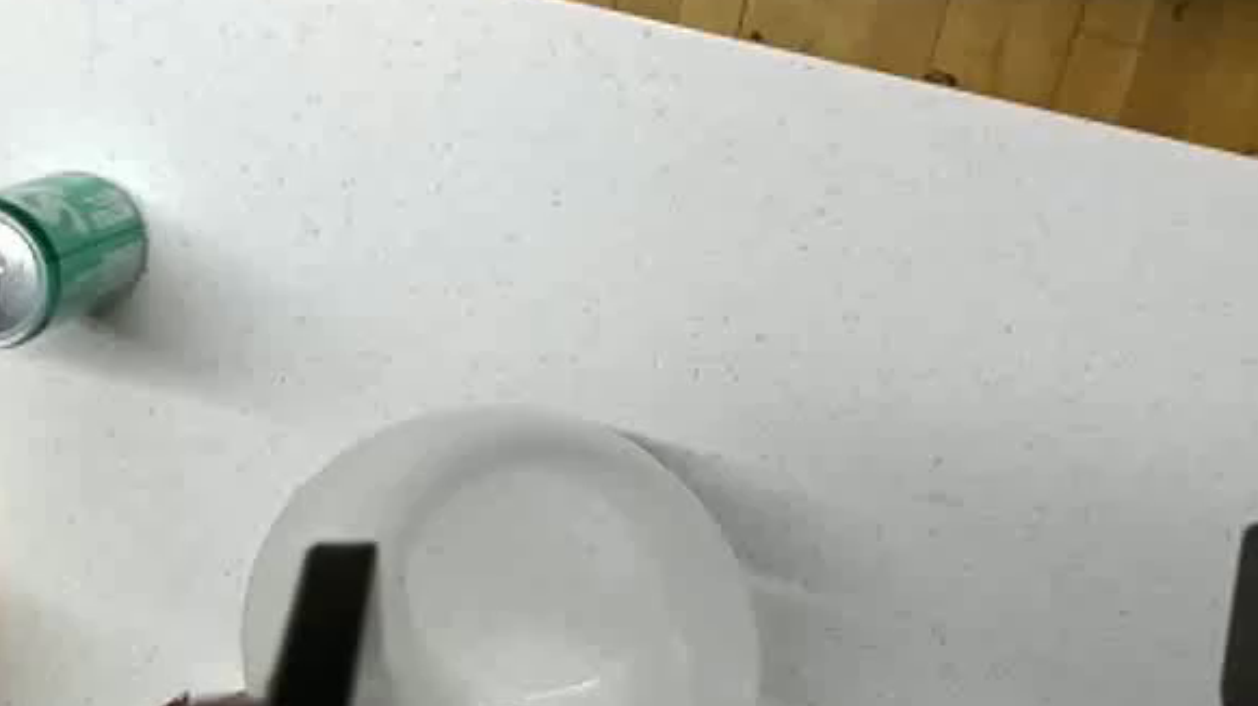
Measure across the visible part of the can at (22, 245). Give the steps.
Physical span ≈ 5.3 cm
Opposite edges: (7, 188), (45, 328)
Span in the image = √((45 - 7)² + (328 - 188)²) = 145 px
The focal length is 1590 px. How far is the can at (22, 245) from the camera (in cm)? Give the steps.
Distance from the camera = focal length · physical span / span in the image = 1590 · 5.3 / 145 = 58.1 cm
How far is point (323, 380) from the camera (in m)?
0.68
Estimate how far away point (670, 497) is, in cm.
65.1
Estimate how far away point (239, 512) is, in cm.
69.7
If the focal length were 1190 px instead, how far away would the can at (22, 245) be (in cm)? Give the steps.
Distance from the camera = focal length · physical span / span in the image = 1190 · 5.3 / 145 = 43.5 cm
